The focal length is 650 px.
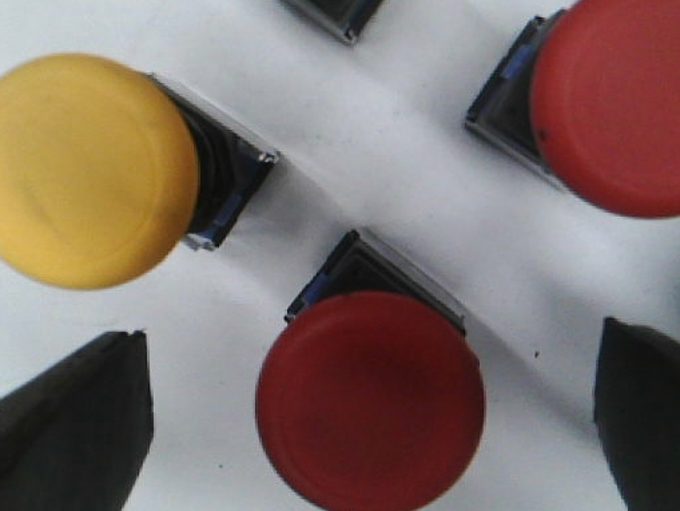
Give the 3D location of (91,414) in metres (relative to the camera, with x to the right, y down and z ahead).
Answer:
(-0.031, 0.020, 0.086)

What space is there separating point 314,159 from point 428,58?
40 millimetres

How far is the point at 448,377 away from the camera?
0.106m

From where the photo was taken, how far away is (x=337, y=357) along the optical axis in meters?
0.108

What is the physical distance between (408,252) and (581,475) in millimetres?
80

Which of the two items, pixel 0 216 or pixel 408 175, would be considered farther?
pixel 408 175

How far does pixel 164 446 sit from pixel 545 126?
14.3cm

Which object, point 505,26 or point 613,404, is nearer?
point 613,404

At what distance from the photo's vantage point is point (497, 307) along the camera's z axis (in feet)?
0.588

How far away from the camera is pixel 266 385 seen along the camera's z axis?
0.363 ft

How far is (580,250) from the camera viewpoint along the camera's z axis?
0.574ft

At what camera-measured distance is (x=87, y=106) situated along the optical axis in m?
0.103

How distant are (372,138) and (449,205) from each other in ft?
0.091

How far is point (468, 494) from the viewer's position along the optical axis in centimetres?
18.9

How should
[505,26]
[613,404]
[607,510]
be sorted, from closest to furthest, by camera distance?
[613,404] → [505,26] → [607,510]

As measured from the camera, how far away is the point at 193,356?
18.8cm

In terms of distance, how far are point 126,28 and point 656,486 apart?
0.159 metres

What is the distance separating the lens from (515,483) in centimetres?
18.7

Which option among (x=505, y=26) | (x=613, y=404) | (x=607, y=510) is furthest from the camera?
(x=607, y=510)

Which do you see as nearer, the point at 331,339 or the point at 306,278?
the point at 331,339

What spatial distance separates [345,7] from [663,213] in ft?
0.255

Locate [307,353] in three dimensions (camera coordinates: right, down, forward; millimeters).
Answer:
(-5, 16, 108)

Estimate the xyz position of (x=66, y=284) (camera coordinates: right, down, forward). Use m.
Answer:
(-0.044, 0.005, 0.110)
